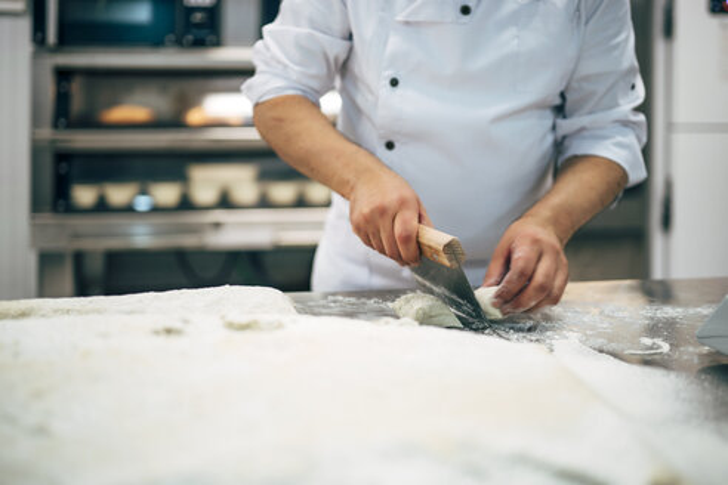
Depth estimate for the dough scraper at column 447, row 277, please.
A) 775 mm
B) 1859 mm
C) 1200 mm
C
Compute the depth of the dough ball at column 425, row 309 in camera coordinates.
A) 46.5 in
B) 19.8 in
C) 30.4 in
A
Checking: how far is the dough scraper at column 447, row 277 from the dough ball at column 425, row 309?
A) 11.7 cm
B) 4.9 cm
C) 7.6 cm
B
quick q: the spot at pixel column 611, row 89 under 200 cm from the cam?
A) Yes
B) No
A
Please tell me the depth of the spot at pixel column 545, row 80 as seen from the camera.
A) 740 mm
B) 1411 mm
B
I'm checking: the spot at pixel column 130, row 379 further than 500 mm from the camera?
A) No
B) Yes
B
